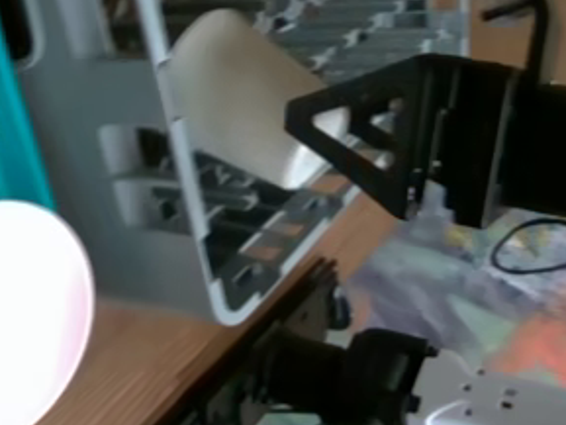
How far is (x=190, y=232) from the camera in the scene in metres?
0.336

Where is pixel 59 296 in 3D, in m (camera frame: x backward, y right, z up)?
(-0.330, -0.116, -0.044)

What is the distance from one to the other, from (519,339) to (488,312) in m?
0.067

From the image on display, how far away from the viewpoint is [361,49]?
64.3cm

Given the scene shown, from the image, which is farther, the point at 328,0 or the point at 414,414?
the point at 328,0

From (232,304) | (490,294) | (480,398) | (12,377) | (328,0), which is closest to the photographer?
(12,377)

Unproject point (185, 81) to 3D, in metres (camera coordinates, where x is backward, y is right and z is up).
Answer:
(-0.335, -0.051, 0.069)

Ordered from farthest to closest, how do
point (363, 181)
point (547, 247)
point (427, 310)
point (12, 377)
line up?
1. point (427, 310)
2. point (547, 247)
3. point (12, 377)
4. point (363, 181)

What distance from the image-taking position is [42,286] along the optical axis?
1.052 ft

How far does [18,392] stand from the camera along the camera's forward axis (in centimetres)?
32.2

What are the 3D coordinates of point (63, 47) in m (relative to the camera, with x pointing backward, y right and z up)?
(-0.313, -0.107, 0.081)

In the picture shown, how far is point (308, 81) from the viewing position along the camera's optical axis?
349 mm

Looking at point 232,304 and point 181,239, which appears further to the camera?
point 232,304

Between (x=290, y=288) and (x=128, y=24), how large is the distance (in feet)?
1.238

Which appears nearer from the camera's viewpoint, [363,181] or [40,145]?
[363,181]

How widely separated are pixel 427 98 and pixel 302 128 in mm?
64

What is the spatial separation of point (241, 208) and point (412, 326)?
74.9 cm

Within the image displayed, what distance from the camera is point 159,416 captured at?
0.481 m

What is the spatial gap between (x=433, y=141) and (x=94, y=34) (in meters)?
0.169

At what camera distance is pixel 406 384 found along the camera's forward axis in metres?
0.472

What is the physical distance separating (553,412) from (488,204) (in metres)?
0.247

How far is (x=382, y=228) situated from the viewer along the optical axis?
82.5cm

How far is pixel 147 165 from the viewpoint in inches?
13.46
